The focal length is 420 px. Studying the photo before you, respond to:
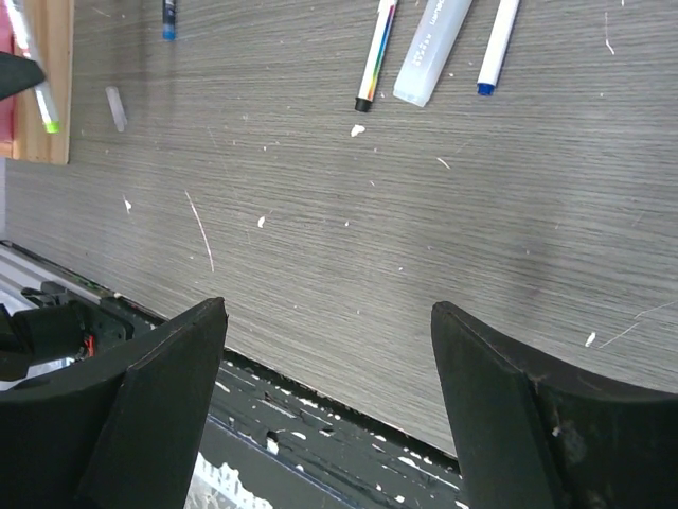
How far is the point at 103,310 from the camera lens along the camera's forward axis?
46.2 cm

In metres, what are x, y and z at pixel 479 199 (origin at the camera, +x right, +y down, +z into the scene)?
(0.084, -0.034, 0.238)

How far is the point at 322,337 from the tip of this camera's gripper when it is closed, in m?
0.16

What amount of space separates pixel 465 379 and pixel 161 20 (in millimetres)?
418

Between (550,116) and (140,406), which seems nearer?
(140,406)

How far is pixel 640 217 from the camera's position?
0.20 metres

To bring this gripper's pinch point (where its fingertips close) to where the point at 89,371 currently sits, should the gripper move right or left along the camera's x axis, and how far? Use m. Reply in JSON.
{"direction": "left", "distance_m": 0.046}

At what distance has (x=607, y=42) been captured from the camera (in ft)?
0.66

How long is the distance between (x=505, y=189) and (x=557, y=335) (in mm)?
84

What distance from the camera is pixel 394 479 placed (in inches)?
11.09

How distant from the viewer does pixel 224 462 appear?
0.37 metres

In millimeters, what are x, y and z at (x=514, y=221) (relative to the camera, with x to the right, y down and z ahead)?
(100, -21, 229)

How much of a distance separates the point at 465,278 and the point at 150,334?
18.8 centimetres

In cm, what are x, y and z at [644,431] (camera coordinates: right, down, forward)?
(3.7, 2.0, 4.9)

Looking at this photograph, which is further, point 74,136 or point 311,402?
point 74,136

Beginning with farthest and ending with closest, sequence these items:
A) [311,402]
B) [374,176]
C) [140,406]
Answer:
[311,402] > [374,176] > [140,406]

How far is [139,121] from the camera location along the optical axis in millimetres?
411

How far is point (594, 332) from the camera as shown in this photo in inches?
8.32

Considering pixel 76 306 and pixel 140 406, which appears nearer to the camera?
pixel 140 406

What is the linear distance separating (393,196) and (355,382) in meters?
0.13

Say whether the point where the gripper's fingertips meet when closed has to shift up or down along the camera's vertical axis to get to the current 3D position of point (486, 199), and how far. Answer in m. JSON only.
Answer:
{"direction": "up", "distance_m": 0.052}

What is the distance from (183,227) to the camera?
1.264 ft

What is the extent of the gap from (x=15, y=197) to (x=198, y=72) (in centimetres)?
41.3

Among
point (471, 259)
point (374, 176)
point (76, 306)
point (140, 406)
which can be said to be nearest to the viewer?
point (140, 406)

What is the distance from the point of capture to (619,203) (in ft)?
0.66

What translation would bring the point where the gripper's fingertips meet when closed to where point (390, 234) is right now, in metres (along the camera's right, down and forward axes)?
(0.039, -0.034, 0.121)

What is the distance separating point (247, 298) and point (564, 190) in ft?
0.80
